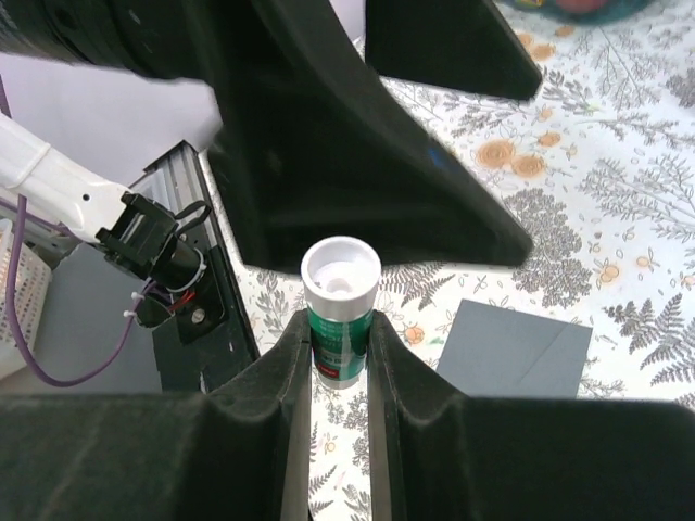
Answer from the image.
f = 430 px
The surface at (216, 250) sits 57.8 centimeters from the camera.
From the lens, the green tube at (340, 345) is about 12.1 centimeters away.
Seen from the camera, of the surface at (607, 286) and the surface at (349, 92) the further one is the surface at (607, 286).
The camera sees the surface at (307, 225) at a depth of 12.4 centimeters.
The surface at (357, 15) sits 73.4 centimeters from the camera.
